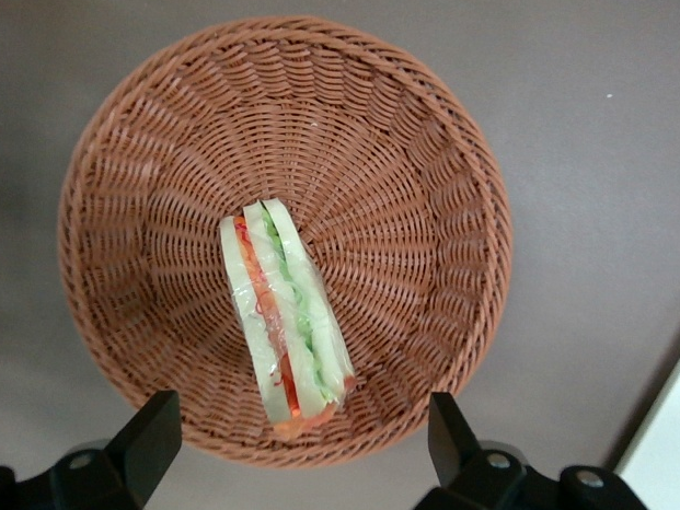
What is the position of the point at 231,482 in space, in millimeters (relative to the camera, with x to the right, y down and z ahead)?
(-92, 193, 355)

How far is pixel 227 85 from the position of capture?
11.19 inches

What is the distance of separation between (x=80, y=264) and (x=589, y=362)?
0.381 m

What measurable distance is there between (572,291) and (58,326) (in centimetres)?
40.7

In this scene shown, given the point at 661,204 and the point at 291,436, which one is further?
the point at 661,204

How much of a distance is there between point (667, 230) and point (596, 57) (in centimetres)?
13.8

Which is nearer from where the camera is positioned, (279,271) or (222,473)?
(279,271)

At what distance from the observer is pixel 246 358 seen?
32.3 centimetres

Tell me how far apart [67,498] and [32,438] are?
346mm

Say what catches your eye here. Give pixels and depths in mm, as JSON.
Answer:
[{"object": "sandwich", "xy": [284, 317], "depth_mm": 239}]

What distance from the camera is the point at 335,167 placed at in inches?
11.79

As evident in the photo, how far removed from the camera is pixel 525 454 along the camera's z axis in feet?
1.131

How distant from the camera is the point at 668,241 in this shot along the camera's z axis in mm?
318

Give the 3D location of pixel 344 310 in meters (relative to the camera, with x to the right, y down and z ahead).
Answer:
(0.003, 0.041, 0.314)

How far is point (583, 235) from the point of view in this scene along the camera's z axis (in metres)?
0.319

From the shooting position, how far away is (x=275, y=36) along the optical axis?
0.253 metres

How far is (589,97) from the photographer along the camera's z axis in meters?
0.305
